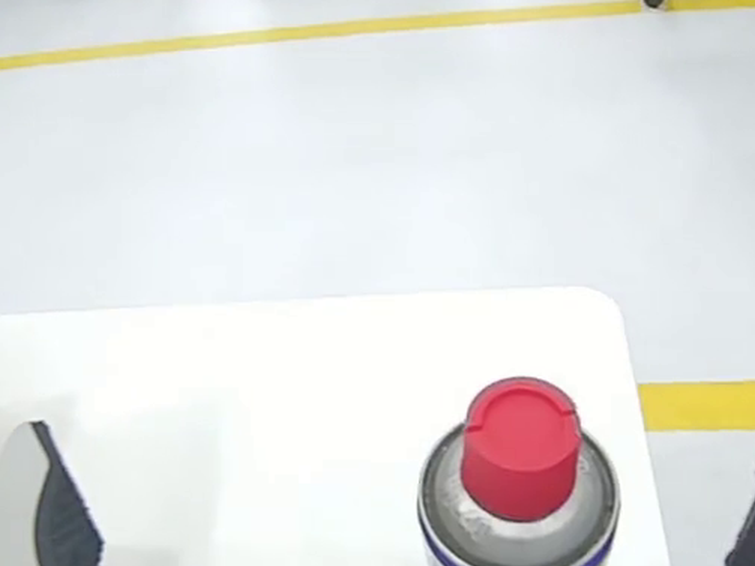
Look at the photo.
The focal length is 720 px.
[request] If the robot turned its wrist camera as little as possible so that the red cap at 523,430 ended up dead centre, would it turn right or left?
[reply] right
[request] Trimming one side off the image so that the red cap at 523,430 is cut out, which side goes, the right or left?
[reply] right
